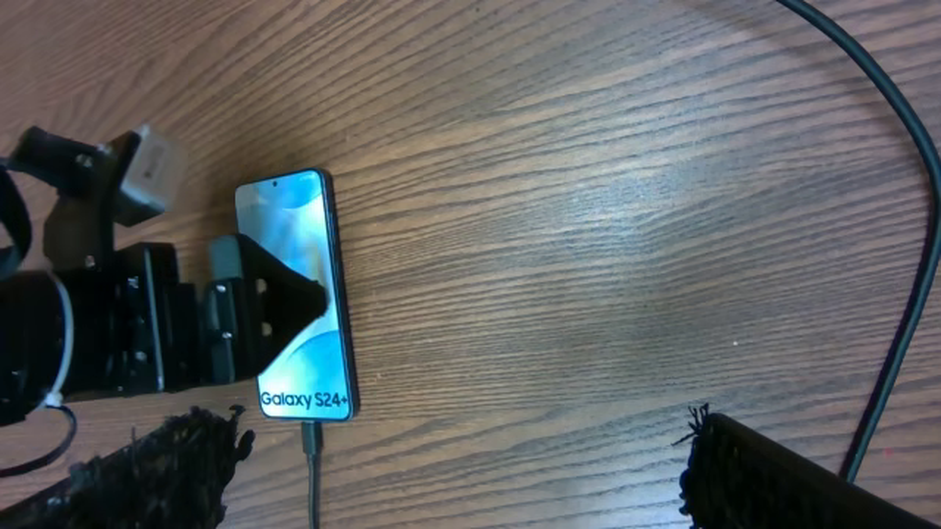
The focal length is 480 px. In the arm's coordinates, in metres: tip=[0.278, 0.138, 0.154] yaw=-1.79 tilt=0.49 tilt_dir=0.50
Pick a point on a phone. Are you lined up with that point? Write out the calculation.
Phone: at (285, 212)
Where the gripper would land: (571, 309)
Offset right in the picture ~ -0.175 m
Offset up in the picture ~ 0.051 m
Picture right, in the arm's axes = (cos(yaw), sin(yaw)) = (cos(-1.79), sin(-1.79)) = (-0.217, -0.976)
Picture up, in the arm's axes = (-sin(yaw), cos(yaw)) = (0.976, -0.217)
Move = offset right * picture right + offset up * picture up = -0.175 * (-0.217, -0.976) + 0.051 * (0.976, -0.217) = (0.088, 0.160) m
Target = tip + move = (0.278, 0.138) + (0.088, 0.160) = (0.366, 0.298) m
Length of the move = sqrt(0.088**2 + 0.160**2) = 0.183 m
Lined up (within 0.02 m)? 0.183 >= 0.02, so no
